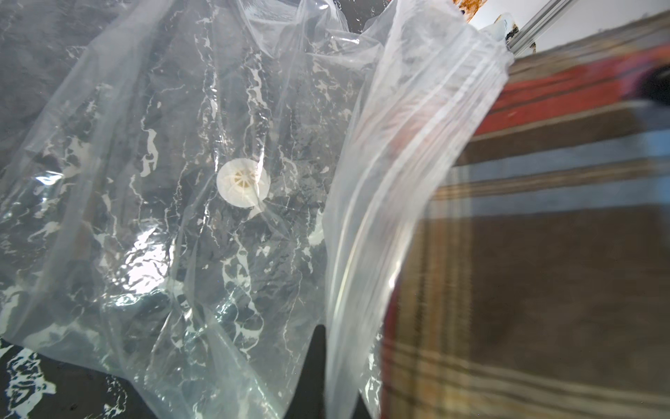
Query: Determine whether pixel column 495, row 298 is located at a distance greater than 15 cm from the camera. Write 1 for yes and 0 for no.
Result: 0
Query: Measure pixel column 213, row 60 to pixel column 235, row 194, straight line.
Result: 17.9 cm
Query: What's the straight distance from pixel column 495, row 298 over to pixel column 90, row 360?
Result: 25.9 cm
Query: what is distance of pixel column 236, row 42 to the camera
Result: 32.4 cm
